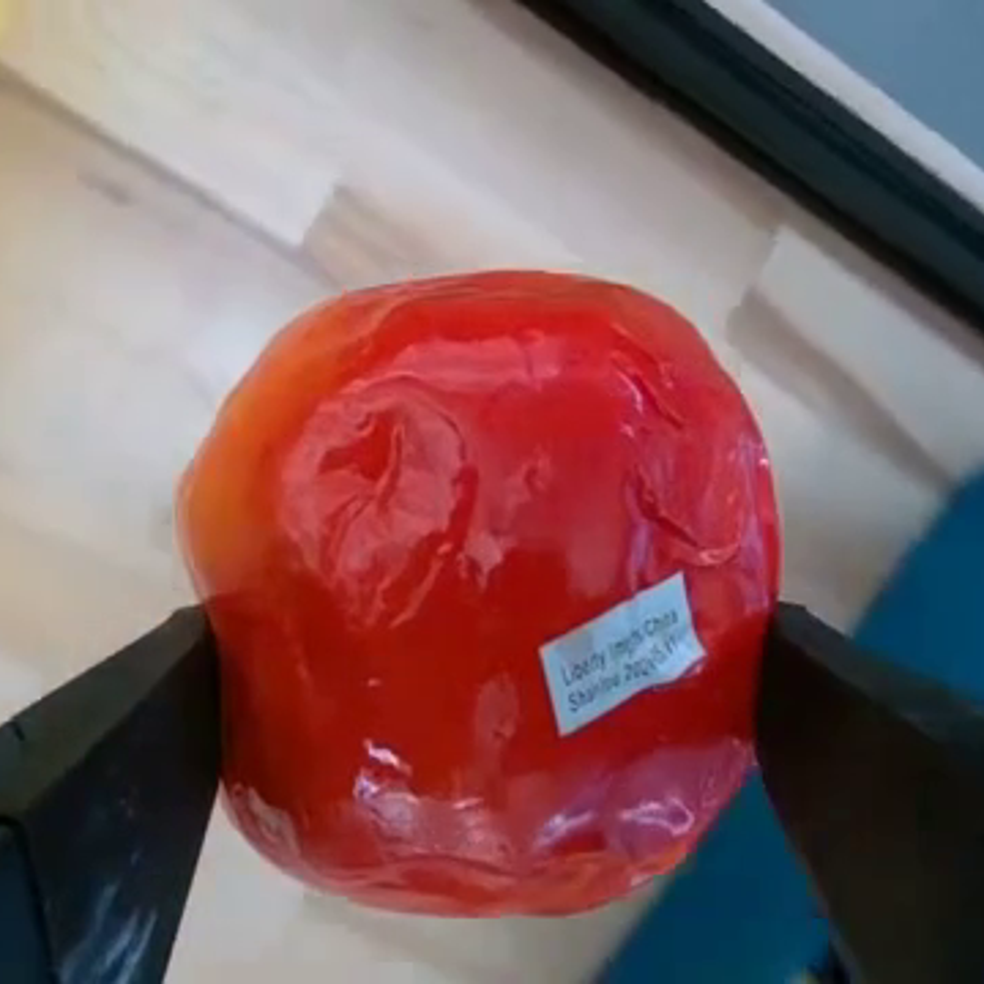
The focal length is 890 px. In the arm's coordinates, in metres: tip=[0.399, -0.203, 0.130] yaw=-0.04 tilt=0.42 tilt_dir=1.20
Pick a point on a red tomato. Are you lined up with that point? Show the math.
Red tomato: at (479, 520)
Where the gripper would land: (488, 648)
Error right in the image ≈ -0.007 m
Error up in the image ≈ 0.016 m
Image right, in the arm's axes = (cos(yaw), sin(yaw)) = (cos(-0.04), sin(-0.04)) = (0.999, -0.040)
Image up, in the arm's axes = (-sin(yaw), cos(yaw)) = (0.040, 0.999)
Move = error right × image right + error up × image up = -0.007 × (0.999, -0.040) + 0.016 × (0.040, 0.999) = (-0.006, 0.016) m
Target = tip + move = (0.399, -0.203) + (-0.006, 0.016) = (0.393, -0.187) m
Length of the move = √((-0.006)² + 0.016²) = 0.017 m
Lined up (within 0.02 m)? 0.017 < 0.02, so yes
